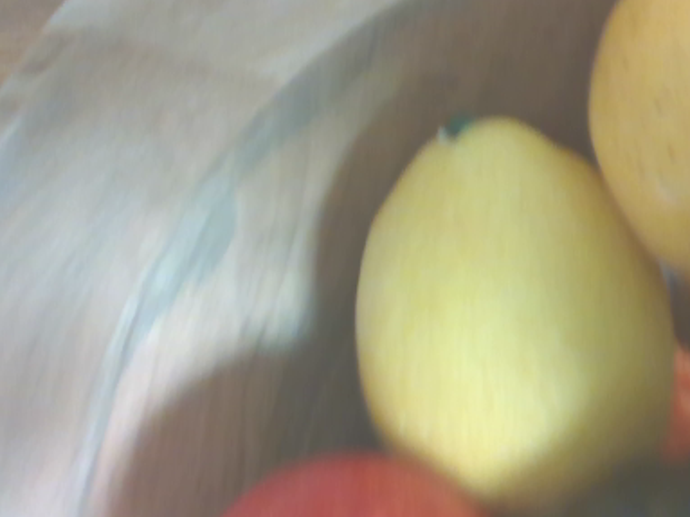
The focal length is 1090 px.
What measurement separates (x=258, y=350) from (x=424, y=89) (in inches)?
2.65

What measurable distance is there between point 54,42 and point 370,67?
0.205ft

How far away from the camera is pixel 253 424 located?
244 mm

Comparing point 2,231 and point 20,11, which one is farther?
point 20,11

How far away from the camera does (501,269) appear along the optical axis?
8.10 inches

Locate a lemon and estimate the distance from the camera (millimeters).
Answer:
(512, 310), 205 millimeters

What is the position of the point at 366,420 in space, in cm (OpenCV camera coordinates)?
(0.5, 3.8, 25.5)

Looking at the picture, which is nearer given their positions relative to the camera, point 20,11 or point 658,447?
point 658,447

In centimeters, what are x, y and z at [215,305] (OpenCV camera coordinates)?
(-2.8, 1.0, 23.3)

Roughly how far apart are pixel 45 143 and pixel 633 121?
10.7cm

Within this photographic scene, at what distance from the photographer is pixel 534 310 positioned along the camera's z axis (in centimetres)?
20.5

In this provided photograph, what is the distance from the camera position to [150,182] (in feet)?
0.704

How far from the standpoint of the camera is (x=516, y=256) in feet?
0.675

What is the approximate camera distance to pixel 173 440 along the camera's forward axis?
23.6cm

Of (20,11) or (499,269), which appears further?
(20,11)

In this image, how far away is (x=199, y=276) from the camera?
0.228 metres

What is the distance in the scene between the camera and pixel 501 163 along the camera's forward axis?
21.2 centimetres

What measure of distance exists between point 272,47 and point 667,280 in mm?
91
